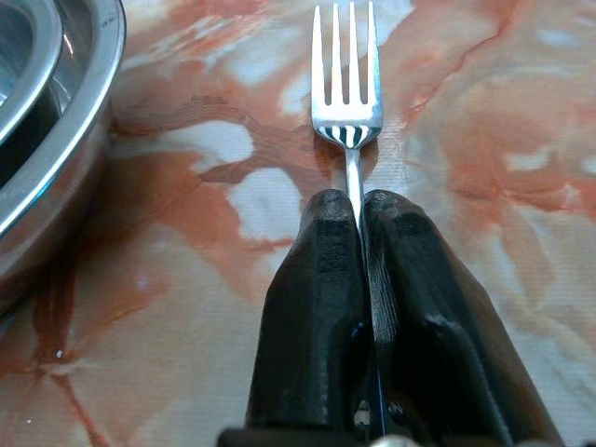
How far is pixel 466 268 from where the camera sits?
0.081 metres

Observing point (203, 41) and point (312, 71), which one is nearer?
point (312, 71)

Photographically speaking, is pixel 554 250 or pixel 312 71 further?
pixel 312 71

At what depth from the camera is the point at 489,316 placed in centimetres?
7.1

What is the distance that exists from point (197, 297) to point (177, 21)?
0.147 meters

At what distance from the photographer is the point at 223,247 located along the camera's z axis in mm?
113

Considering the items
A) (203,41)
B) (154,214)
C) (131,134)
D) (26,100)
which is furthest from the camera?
(203,41)

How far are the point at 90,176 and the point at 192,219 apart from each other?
0.031 m

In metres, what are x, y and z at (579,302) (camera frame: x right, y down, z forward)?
(0.071, 0.020, 0.095)

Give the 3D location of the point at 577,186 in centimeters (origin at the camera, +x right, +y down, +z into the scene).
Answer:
(8.5, -1.1, 11.3)

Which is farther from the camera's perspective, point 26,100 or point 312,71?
point 312,71

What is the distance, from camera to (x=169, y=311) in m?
0.103

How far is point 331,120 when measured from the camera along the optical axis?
0.135 metres

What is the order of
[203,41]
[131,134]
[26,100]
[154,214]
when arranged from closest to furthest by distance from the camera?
[26,100] < [154,214] < [131,134] < [203,41]

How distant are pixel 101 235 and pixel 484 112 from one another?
0.136 meters

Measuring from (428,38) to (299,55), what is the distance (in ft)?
0.183

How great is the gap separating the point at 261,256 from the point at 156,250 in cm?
3.2

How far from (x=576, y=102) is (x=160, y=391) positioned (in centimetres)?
16.1

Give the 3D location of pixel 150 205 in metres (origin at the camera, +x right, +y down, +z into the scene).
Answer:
(-0.048, -0.006, 0.124)

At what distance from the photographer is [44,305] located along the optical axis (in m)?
0.108

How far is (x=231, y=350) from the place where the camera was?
0.314 ft

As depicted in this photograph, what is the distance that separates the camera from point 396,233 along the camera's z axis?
0.081 metres

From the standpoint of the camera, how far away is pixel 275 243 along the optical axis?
11.2 cm
